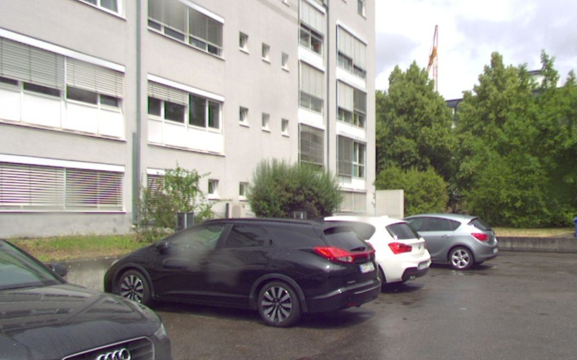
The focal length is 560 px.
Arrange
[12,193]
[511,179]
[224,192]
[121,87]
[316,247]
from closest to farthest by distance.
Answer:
[316,247] → [12,193] → [121,87] → [224,192] → [511,179]

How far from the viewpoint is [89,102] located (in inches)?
771

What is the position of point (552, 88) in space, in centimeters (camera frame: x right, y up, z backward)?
(1531, 521, -3180)

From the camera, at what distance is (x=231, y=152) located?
23.0 meters

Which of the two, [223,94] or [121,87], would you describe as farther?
[223,94]

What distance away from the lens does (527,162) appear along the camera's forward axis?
89.6 ft

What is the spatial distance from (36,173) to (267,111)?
11804mm

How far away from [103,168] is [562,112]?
69.7ft

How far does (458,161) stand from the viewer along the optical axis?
1788 inches

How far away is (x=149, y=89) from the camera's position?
1935cm

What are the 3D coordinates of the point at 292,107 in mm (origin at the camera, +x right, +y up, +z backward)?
(244, 3400, -27433)

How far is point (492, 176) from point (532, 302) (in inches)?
762

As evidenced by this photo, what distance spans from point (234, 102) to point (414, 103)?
2462cm

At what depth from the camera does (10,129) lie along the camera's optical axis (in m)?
14.9

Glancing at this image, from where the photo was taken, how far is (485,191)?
90.7ft

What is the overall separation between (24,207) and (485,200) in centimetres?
2093

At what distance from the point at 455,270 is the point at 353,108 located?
20143 millimetres

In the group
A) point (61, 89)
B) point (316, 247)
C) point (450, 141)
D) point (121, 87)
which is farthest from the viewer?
point (450, 141)

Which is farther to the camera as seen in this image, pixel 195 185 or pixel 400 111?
pixel 400 111

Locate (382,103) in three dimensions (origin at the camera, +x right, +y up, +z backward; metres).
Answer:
(7.74, 6.07, -45.56)

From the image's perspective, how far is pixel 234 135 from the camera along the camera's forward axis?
76.1ft

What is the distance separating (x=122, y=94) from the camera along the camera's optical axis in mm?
18294

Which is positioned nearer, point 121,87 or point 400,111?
point 121,87
